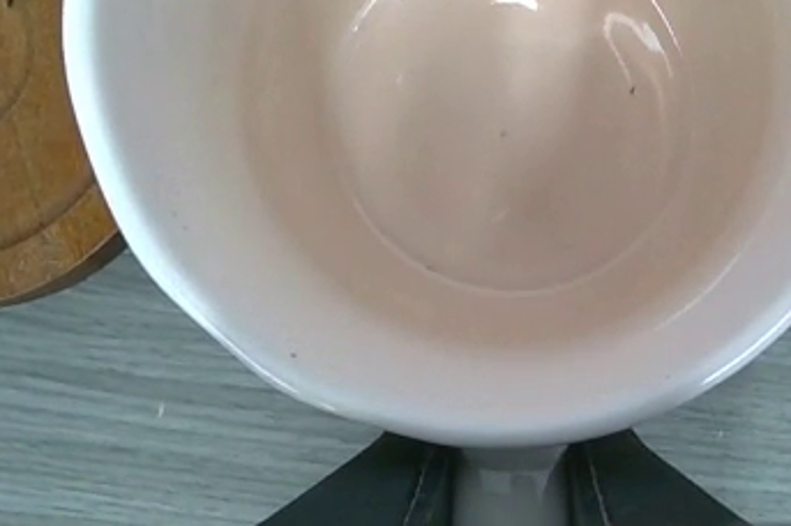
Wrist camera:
how far till the fingertips are even with the cream-white cup at (494,197)
1.5 cm
If the jaws kept going straight ahead, would they pass within 5 cm of the cream-white cup at (494,197)?
yes
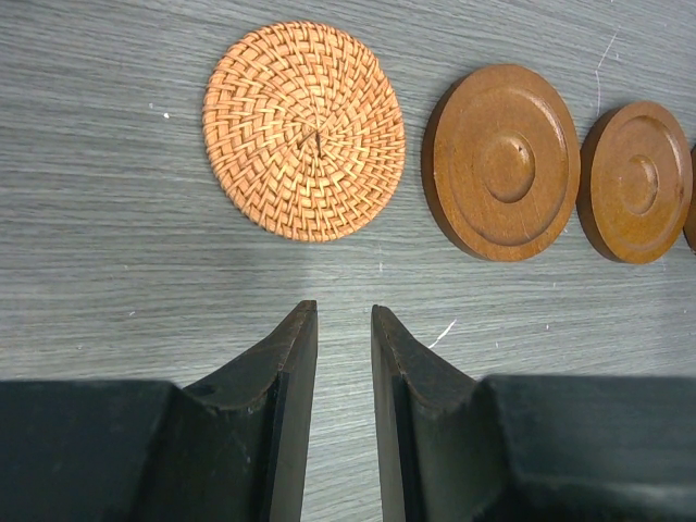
how far till the fingertips are even with the round brown wooden coaster at (634,198)
13.9 cm
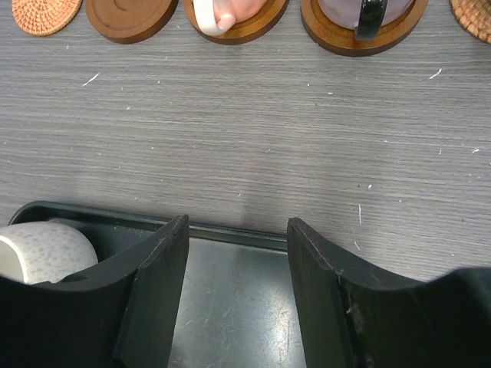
how far till the fingertips are even with the wooden coaster at (123,21)
26.0 cm
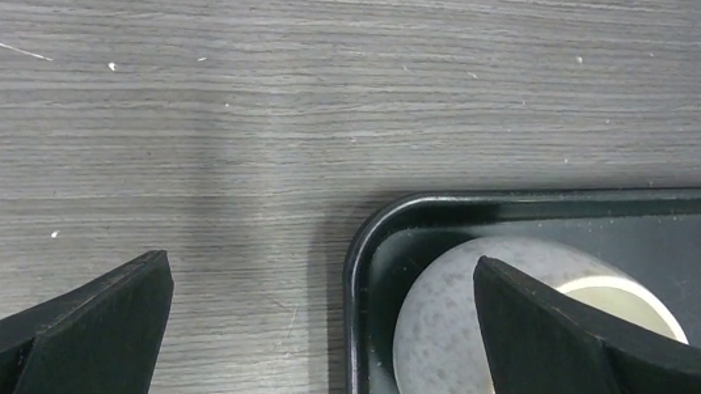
how far till the fingertips are even with the black tray at (679,240)
7.9 cm
